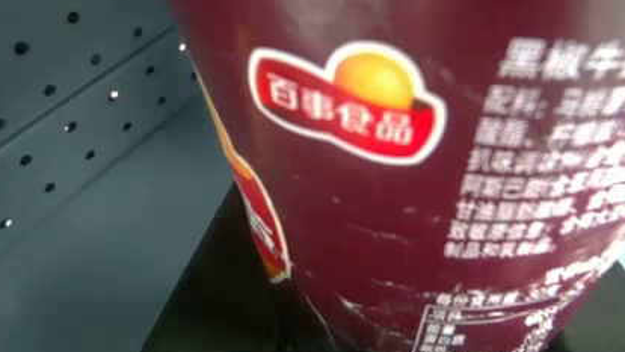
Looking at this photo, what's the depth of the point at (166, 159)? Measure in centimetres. 27.8 cm
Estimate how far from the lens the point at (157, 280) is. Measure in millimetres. 242 mm
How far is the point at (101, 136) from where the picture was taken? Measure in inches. 10.2 in
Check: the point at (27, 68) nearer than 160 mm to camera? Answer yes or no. no
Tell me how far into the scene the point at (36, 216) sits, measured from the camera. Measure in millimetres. 250 mm
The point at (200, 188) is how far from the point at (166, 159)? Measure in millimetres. 28 mm
